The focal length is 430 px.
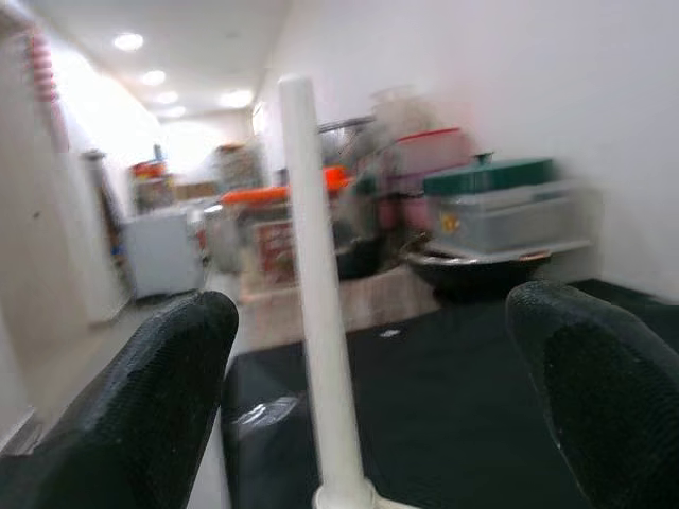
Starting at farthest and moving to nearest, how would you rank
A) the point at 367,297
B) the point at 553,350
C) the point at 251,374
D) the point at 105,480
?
the point at 367,297
the point at 251,374
the point at 553,350
the point at 105,480

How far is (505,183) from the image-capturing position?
945 mm

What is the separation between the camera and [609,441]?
0.068 metres

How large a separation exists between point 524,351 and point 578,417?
19 mm

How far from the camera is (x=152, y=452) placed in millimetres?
64

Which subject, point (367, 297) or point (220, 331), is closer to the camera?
point (220, 331)

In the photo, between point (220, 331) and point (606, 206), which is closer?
point (220, 331)

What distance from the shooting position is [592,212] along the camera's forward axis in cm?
95.9

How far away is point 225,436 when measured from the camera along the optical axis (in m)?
0.580

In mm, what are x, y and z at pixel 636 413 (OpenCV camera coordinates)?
(44, 24, 64)

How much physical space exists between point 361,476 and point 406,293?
2.972ft

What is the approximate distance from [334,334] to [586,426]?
25.8 cm

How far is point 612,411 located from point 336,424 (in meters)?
0.283

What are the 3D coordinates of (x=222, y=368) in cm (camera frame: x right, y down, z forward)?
(-2.6, 2.5, 9.3)

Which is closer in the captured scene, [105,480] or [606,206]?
[105,480]

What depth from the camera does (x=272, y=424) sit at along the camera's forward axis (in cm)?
59.1

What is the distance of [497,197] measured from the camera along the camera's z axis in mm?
912

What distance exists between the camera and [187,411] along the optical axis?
0.244ft

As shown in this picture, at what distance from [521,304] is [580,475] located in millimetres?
34

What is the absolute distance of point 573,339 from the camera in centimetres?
7.7

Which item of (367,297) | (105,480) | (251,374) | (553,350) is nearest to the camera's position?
(105,480)

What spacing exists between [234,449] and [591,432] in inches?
21.98

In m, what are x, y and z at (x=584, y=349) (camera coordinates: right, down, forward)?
(0.042, 0.017, 0.074)
